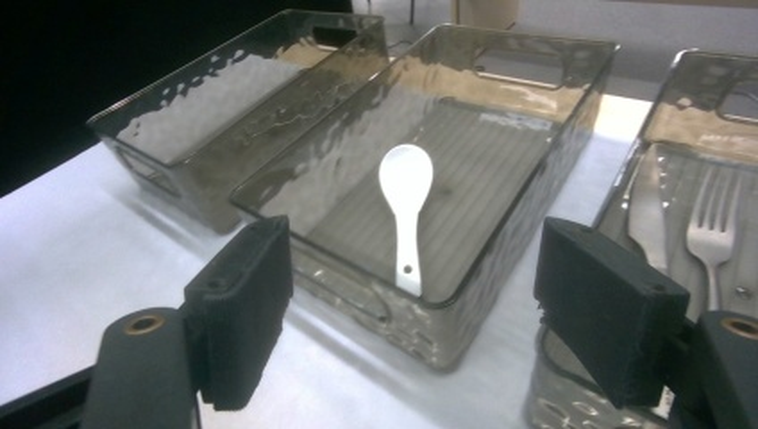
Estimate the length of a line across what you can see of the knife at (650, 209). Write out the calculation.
True size ≈ 2.1 cm
Edge pixels: (630, 211), (662, 208)
Size in pixels = √((662 - 630)² + (211 - 208)²) = 32 px
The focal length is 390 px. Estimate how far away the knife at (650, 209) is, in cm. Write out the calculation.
Distance from the camera = focal length × true size / size in pixels = 390 × 2.1 / 32 = 25.6 cm
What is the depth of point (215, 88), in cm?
43.0
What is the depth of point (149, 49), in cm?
67.8
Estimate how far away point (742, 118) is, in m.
0.27
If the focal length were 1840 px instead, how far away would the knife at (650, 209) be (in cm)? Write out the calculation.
Distance from the camera = focal length × true size / size in pixels = 1840 × 2.1 / 32 = 120.8 cm
